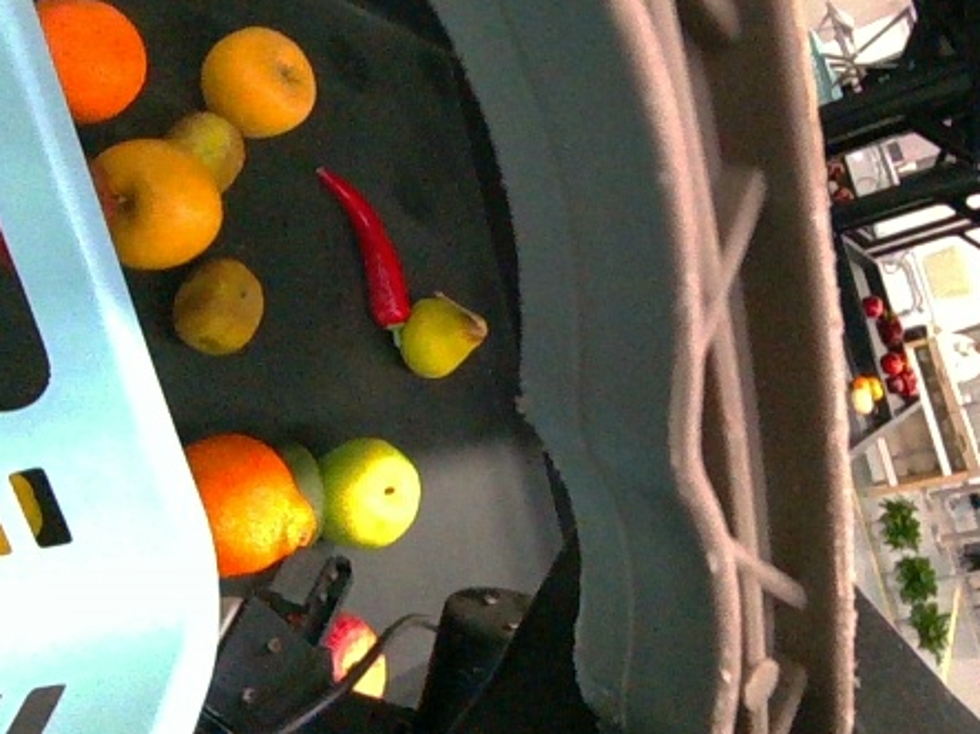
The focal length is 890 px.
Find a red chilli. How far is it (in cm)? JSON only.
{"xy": [370, 242], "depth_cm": 76.6}
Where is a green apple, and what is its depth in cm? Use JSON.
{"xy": [370, 489], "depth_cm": 62.4}
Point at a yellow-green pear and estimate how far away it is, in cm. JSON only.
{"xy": [439, 334], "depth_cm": 77.6}
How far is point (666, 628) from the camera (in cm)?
6.1
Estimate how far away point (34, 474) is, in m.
0.229
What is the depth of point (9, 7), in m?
0.193
